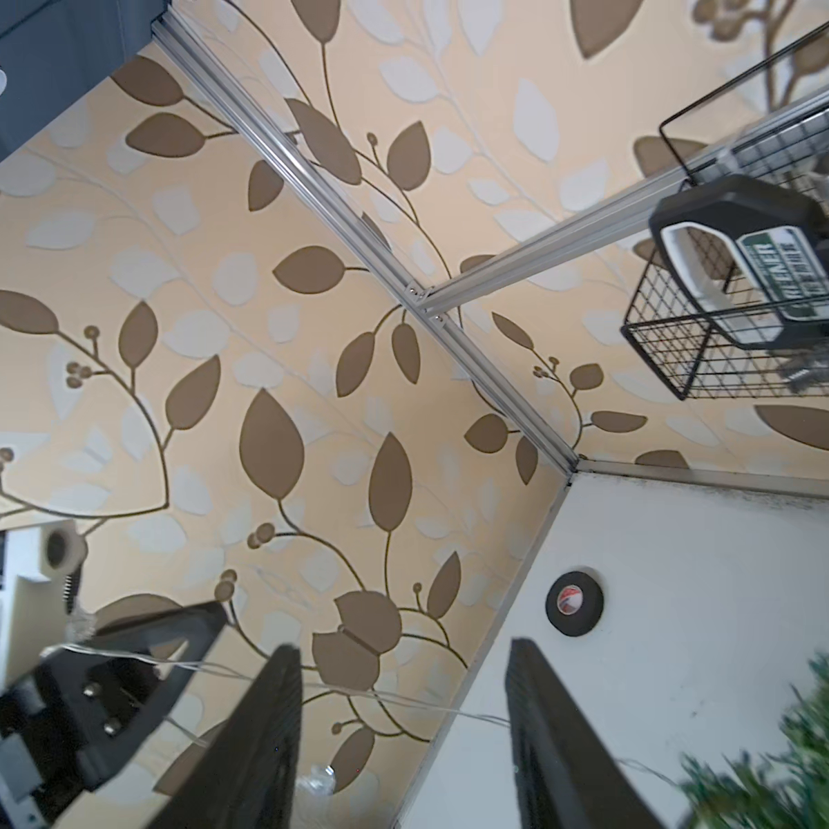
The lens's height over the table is 23.2 inches.
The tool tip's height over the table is 20.9 inches.
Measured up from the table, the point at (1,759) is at 22.1 inches.
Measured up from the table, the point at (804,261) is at 16.0 inches.
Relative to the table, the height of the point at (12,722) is 22.3 inches.
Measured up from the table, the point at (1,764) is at 22.0 inches.
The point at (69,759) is 20.9 inches above the table.
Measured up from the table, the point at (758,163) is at 15.6 inches.
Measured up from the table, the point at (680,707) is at 0.0 inches.
